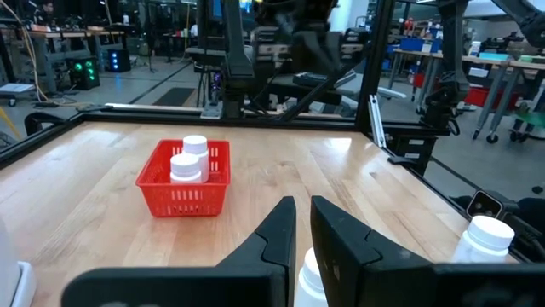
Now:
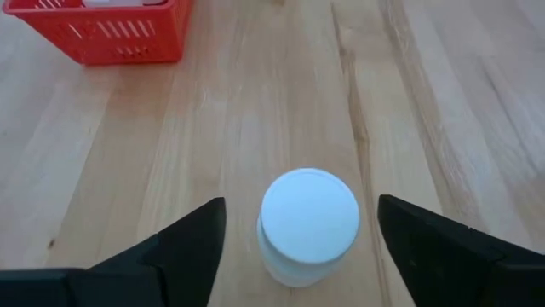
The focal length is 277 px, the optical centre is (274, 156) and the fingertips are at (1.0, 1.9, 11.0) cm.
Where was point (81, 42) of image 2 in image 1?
[161, 202]
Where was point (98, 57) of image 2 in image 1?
[169, 212]
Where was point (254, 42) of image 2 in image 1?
[263, 205]
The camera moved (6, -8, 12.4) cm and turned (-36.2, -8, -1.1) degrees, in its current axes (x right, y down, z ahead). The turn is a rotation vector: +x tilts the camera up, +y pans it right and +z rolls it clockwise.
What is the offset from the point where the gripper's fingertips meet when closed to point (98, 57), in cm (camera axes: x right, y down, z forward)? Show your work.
In image 1: (169, 212)
Lens distortion: small
With the camera's turn undone = (169, 212) rotated by (36.2, 8, 1.1) degrees = (207, 28)
Disparity in x = 207 - 98 = 109 px
Pixels from centre = 207 - 274 = -67 px
Depth = (focal length * move right - pixels from centre * move ahead) / disparity = (277 * 6 - (-67) * 12.4) / 109 = (1662 - (-830.8)) / 109 = 2492.8 / 109 = 22.9 cm
Right of the camera ~ -14.8 cm
Down from the camera ~ -8.2 cm
From the fingertips = (right, down, depth) - fingertips = (-14.8, -8.2, 22.9) - (1.0, 1.9, 11.0) = (-15.8, -10.1, 11.9) cm
Between the fingers? no
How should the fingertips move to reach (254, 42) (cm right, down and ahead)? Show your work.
In image 1: (263, 205)
Lens distortion: small
With the camera's turn undone = (263, 205) rotated by (36.2, 8, 1.1) degrees = (305, 20)
Disparity in x = 305 - 254 = 51 px
Pixels from centre = 305 - 274 = 31 px
Depth = (focal length * move right - pixels from centre * move ahead) / disparity = (277 * 6 - 31 * 12.4) / 51 = (1662 - 384.4) / 51 = 1277.6 / 51 = 25.1 cm
Right of the camera = (x - centre x) * depth / focal length = (254 - 274) * 25.1 / 277 = -1.8 cm
Down from the camera = (y - centre y) * depth / focal length = (42 - 156) * 25.1 / 277 = -10.3 cm
From the fingertips = (right, down, depth) - fingertips = (-1.8, -10.3, 25.1) - (1.0, 1.9, 11.0) = (-2.8, -12.2, 14.1) cm
Between the fingers? no
